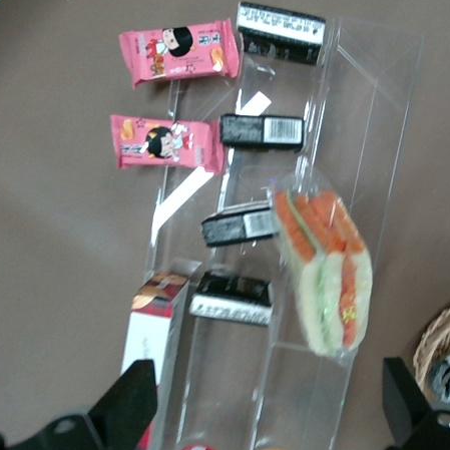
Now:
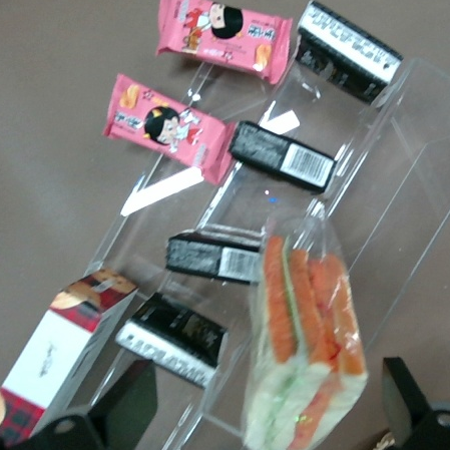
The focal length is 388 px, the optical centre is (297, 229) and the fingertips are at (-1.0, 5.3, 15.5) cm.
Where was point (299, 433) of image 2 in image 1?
[345, 324]
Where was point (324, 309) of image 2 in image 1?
[328, 225]
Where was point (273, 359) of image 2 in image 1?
[302, 263]
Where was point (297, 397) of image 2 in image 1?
[330, 287]
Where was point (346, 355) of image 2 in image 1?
[350, 244]
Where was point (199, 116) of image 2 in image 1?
[187, 125]
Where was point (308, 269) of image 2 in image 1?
[310, 205]
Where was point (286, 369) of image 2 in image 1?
[313, 266]
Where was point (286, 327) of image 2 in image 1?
[304, 242]
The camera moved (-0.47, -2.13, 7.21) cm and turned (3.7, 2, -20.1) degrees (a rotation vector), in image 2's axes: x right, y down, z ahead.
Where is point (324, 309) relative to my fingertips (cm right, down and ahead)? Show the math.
In image 1: (328, 225)
Lens distortion: small
Without the rotation = (328, 225) rotated by (-3.7, -2, 20.1) degrees = (310, 258)
Disparity in y = 258 − 309 = -51 px
Pixels from centre = 258 − 229 = 29 px
Depth = (focal length × move down − pixels from centre × move ahead) / disparity = (388 × (-2.13) − 29 × 7.21) / (-51) = (-826.44 − 209.09) / (-51) = -1035.53 / (-51) = 20.3 cm
Right of the camera = (x − centre x) × depth / focal length = (324 − 297) × 20.3 / 388 = 1.4 cm
Down from the camera = (y − centre y) × depth / focal length = (309 − 229) × 20.3 / 388 = 4.2 cm
Offset = (right, down, depth) − fingertips = (1.4, 4.2, 20.3) − (-1.0, 5.3, 15.5) = (2.4, -1.1, 4.8) cm
If I closed now, would that point be between the fingertips? no
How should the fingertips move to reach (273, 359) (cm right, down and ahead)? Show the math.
In image 1: (302, 263)
Lens distortion: small
Without the rotation = (302, 263) rotated by (-3.7, -2, 20.1) degrees = (272, 285)
Disparity in y = 285 − 359 = -74 px
Pixels from centre = 285 − 229 = 56 px
Depth = (focal length × move down − pixels from centre × move ahead) / disparity = (388 × (-2.13) − 56 × 7.21) / (-74) = (-826.44 − 403.76) / (-74) = -1230.2 / (-74) = 16.6 cm
Right of the camera = (x − centre x) × depth / focal length = (273 − 297) × 16.6 / 388 = -1.0 cm
Down from the camera = (y − centre y) × depth / focal length = (359 − 229) × 16.6 / 388 = 5.6 cm
Offset = (right, down, depth) − fingertips = (-1.0, 5.6, 16.6) − (-1.0, 5.3, 15.5) = (0.0, 0.3, 1.1) cm
If I closed now, would that point be between the fingertips? maybe
